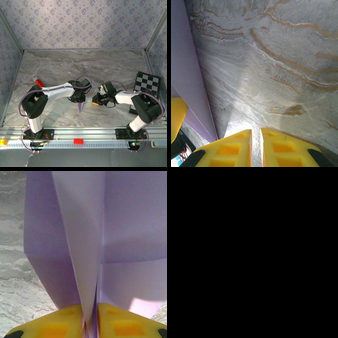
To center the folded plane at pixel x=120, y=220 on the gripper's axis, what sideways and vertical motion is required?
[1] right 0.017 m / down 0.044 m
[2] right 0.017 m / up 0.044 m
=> [2] right 0.017 m / up 0.044 m
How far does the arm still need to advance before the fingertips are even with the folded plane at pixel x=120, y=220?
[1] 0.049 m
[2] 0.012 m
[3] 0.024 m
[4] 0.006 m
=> [3] 0.024 m
